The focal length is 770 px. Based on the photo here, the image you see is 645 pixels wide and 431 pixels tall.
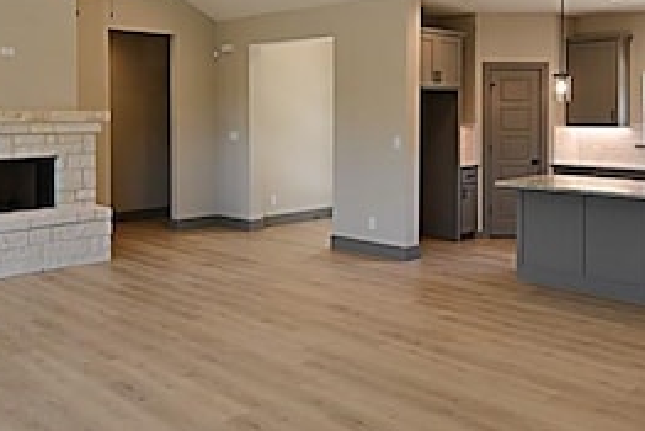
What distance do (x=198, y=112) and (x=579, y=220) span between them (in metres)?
5.42

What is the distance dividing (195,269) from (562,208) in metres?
3.48

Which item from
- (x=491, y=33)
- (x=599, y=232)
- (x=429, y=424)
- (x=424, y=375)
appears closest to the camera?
(x=429, y=424)

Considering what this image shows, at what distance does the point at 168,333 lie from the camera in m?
5.43

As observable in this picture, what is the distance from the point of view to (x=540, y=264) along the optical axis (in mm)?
6678

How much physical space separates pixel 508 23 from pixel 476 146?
1.53 metres

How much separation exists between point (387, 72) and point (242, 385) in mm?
4207

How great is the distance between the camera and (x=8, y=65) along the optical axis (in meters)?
7.35

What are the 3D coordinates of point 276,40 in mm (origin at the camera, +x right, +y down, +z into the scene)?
(-537, -2104, 9019)

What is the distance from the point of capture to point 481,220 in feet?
30.3

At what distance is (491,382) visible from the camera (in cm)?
436

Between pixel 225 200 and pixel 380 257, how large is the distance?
3069 mm

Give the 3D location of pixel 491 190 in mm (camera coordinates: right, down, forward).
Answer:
(2046, -316, 9176)

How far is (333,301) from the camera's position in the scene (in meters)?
6.22

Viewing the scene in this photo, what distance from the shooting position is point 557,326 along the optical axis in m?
5.43

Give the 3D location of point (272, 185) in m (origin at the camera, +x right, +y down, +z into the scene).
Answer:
(-0.65, -0.42, 10.15)

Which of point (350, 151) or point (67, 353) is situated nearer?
point (67, 353)

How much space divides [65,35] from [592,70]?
19.6 ft

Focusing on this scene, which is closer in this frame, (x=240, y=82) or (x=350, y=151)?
(x=350, y=151)

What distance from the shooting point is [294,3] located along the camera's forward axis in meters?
8.50

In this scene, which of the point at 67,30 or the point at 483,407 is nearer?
the point at 483,407

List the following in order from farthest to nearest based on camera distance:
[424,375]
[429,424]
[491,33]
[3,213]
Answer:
[491,33]
[3,213]
[424,375]
[429,424]

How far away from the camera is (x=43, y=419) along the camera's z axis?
3.99 m
